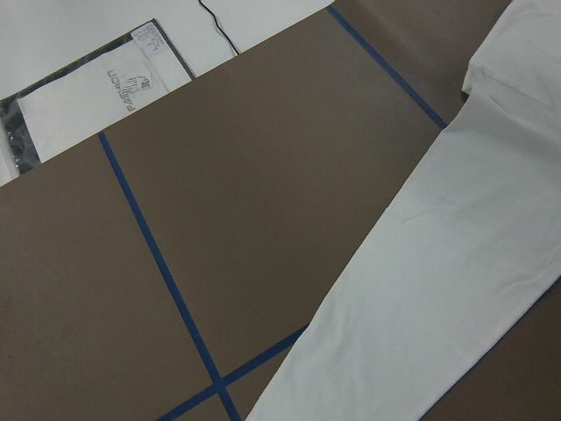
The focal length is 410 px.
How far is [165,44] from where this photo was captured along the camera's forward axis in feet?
2.604

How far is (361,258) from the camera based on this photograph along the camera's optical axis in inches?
18.86

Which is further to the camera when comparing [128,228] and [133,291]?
[128,228]

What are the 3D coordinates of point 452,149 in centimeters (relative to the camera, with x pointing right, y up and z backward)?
(21.8, 8.0, -51.7)

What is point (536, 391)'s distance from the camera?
40.5cm

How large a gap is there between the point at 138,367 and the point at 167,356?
0.035 m

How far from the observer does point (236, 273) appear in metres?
0.492

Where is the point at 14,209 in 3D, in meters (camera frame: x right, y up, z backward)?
(-0.373, 0.005, -0.569)

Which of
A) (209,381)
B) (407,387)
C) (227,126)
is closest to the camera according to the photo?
(407,387)

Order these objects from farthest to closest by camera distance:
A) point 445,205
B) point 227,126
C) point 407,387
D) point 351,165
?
1. point 227,126
2. point 351,165
3. point 445,205
4. point 407,387

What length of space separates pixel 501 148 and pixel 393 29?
0.242 meters

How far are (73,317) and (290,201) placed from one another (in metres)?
0.302

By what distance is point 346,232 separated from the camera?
1.619 feet

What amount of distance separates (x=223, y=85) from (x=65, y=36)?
0.467 metres

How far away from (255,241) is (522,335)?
0.310m

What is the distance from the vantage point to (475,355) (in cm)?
42.4

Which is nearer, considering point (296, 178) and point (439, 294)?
point (439, 294)

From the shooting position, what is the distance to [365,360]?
0.437 meters

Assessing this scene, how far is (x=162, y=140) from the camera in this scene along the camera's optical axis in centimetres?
58.1

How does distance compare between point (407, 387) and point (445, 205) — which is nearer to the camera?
point (407, 387)

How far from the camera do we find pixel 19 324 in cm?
50.2

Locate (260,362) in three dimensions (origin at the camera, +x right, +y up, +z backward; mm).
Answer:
(-22, -165, -450)

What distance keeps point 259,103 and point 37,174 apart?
13.24 inches
